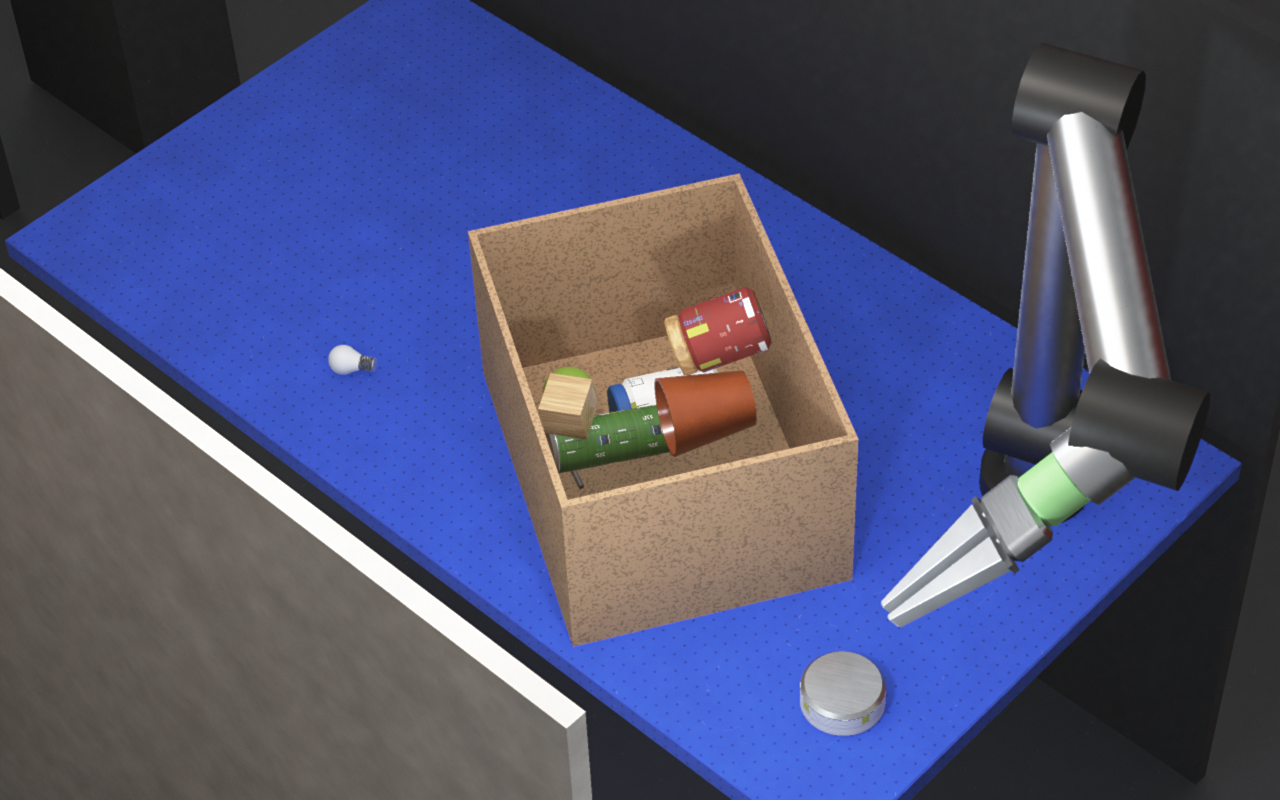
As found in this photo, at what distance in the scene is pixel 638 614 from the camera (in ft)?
9.010

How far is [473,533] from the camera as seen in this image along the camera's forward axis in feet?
9.387

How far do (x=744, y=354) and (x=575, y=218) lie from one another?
0.255m

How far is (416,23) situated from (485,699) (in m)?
1.550

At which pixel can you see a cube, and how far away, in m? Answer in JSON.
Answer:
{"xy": [568, 406], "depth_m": 2.769}

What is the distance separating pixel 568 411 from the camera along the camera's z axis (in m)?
2.765

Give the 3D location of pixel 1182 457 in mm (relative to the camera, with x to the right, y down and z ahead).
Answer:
(459, 49, 2281)

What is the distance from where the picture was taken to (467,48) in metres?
3.398

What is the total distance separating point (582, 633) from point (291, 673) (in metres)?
0.473

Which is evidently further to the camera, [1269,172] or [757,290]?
[757,290]

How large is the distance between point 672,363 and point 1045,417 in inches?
18.31

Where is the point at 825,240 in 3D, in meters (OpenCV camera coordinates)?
(0.216, -0.186, 3.144)

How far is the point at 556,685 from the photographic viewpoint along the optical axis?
350.7 cm

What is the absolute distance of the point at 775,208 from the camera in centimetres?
318.3

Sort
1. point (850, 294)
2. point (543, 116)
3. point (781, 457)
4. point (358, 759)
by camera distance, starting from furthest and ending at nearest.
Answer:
1. point (543, 116)
2. point (850, 294)
3. point (781, 457)
4. point (358, 759)

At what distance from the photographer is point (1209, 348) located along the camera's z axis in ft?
9.440

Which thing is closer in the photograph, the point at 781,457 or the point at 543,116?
the point at 781,457

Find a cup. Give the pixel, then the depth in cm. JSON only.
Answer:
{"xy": [703, 408], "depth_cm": 275.7}

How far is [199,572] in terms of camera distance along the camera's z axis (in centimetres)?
235.7
